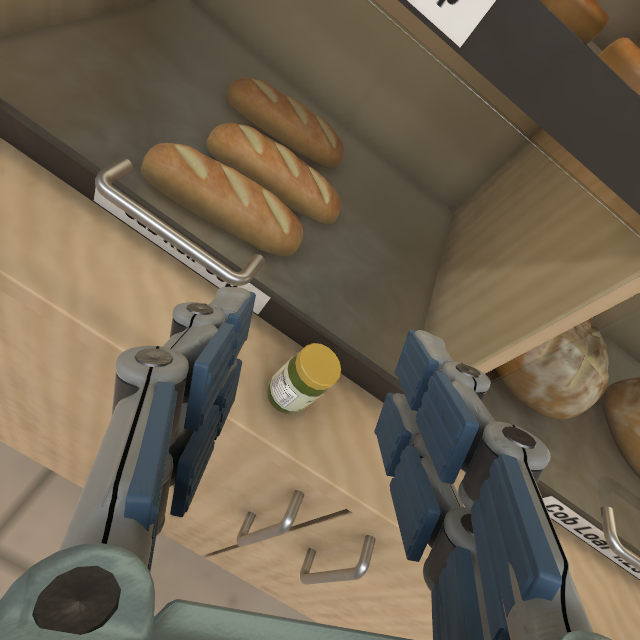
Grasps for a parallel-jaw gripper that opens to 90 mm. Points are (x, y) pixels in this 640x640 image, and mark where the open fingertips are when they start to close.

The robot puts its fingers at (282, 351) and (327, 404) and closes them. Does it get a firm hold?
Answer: Yes

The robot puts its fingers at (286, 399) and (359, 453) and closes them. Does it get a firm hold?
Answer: No

